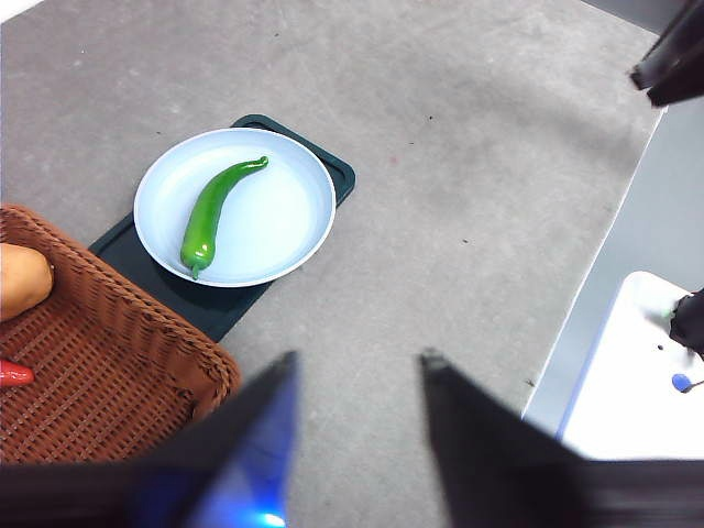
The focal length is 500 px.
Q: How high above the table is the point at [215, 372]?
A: It's 59 millimetres up.
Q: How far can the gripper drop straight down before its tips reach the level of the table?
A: I'd estimate 322 millimetres.
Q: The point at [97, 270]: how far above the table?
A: It's 62 millimetres up.
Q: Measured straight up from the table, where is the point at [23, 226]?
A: It's 58 millimetres up.
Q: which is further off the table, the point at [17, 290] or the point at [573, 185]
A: It's the point at [17, 290].
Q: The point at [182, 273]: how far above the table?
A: Its height is 23 millimetres.
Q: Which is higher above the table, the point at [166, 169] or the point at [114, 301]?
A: It's the point at [114, 301].
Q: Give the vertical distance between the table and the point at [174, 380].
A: It's 16 millimetres up.
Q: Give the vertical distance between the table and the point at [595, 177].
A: It's 0 millimetres up.
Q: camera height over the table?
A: It's 450 millimetres up.
